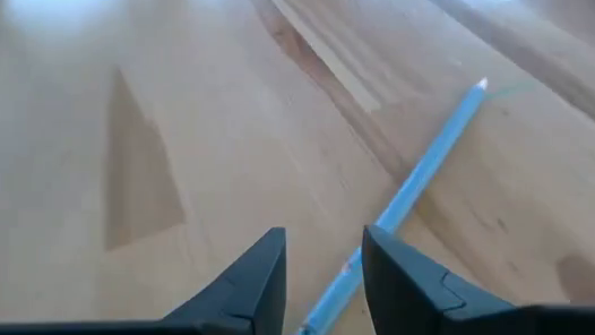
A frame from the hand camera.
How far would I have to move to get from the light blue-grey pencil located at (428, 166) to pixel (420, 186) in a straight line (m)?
Close to 0.011 meters.
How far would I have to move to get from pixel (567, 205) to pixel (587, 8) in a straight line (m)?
Close to 0.150 meters.
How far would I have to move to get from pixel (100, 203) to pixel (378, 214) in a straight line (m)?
Close to 0.113 meters.
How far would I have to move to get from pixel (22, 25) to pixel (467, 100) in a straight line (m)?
Close to 0.281 meters.
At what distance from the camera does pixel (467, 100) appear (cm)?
Looks like 17.7 centimeters.
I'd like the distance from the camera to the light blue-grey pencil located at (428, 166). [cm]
15.3 centimeters, roughly.
